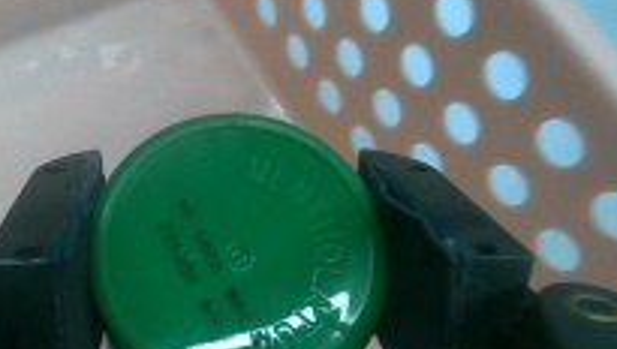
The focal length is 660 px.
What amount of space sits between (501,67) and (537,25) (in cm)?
1.0

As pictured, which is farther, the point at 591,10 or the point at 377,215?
the point at 591,10

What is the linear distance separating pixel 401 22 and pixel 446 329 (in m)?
0.076

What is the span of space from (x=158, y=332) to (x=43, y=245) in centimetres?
1.7

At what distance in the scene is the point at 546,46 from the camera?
0.115 metres

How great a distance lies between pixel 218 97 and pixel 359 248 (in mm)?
112

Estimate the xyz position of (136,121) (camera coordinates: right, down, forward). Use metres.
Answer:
(-0.047, -0.015, 0.178)

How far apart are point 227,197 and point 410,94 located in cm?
7.3

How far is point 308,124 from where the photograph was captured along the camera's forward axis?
18.4 centimetres

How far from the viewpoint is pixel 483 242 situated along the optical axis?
83 millimetres

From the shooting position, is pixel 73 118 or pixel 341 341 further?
pixel 73 118

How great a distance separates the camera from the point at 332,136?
0.176 metres

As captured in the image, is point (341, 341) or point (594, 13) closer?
point (341, 341)

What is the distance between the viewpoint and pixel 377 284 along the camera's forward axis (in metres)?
0.083

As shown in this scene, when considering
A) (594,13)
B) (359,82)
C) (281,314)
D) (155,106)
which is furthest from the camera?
(594,13)

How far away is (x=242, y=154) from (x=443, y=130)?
0.068 metres

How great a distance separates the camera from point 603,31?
0.228 meters

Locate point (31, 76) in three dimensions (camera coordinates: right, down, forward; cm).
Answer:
(-7.7, -2.8, 17.6)

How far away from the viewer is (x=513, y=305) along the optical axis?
0.082 m

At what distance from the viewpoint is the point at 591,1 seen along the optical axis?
232 mm

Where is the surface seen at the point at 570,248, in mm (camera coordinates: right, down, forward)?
(46, 14, 126)

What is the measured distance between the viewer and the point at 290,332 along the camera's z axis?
77mm

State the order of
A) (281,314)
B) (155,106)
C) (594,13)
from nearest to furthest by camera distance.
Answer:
(281,314)
(155,106)
(594,13)
